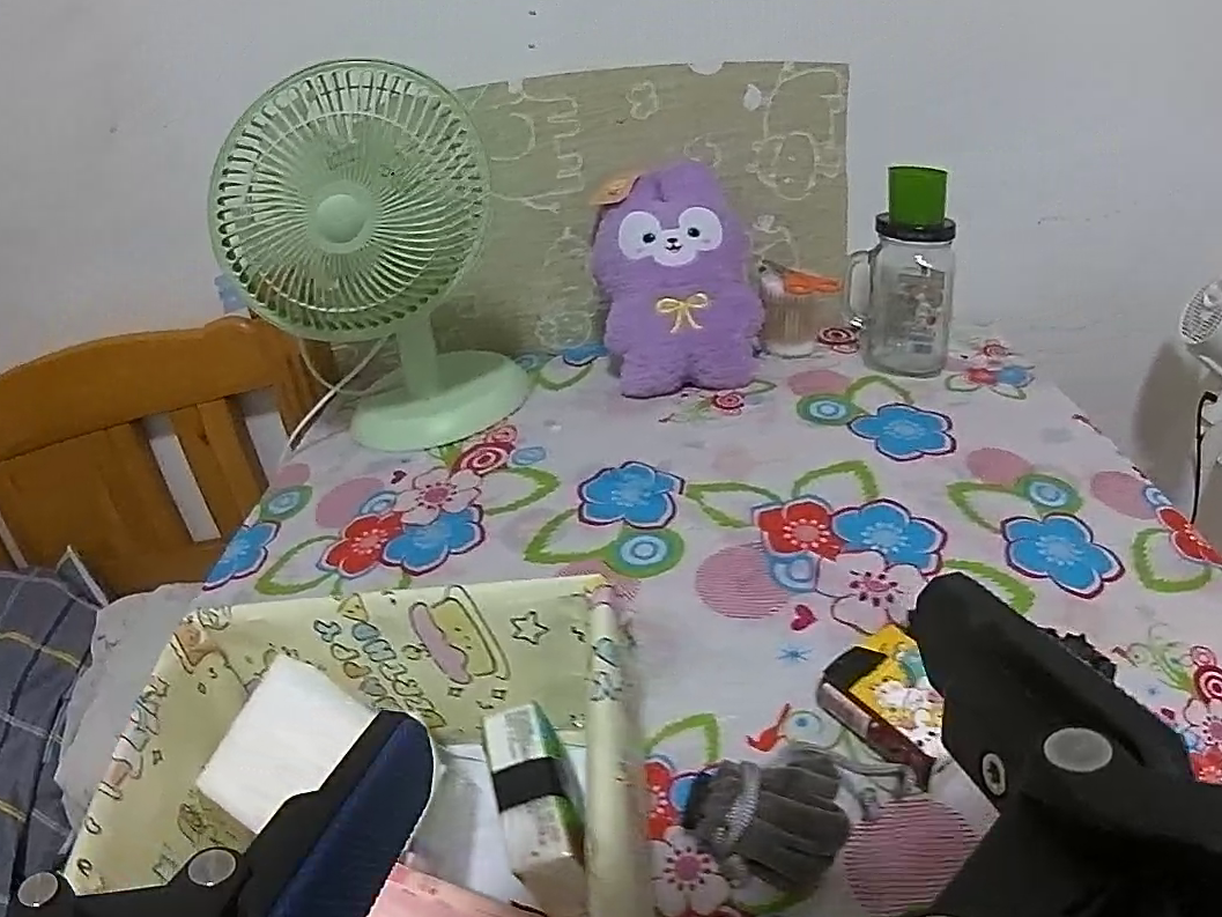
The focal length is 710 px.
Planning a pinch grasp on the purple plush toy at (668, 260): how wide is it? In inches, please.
I'd say 5.0 inches.

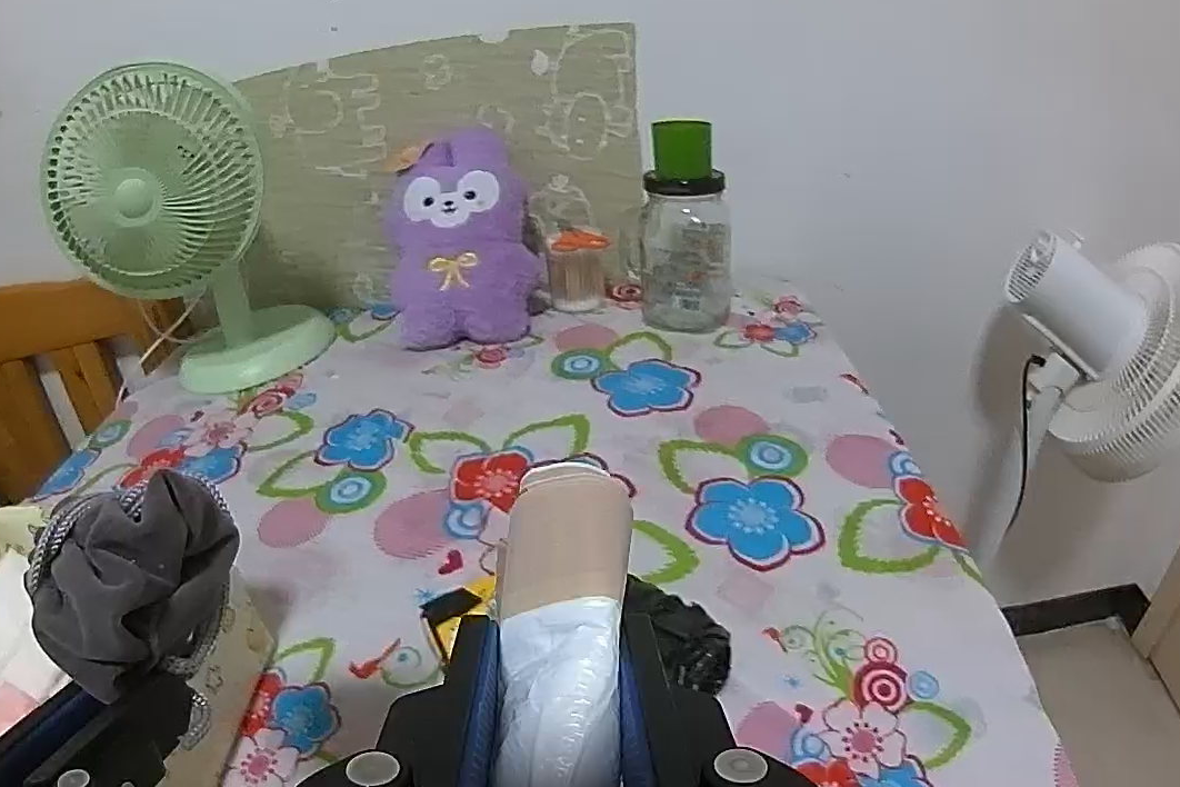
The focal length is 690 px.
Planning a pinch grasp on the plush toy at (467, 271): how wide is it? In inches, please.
I'd say 4.7 inches.

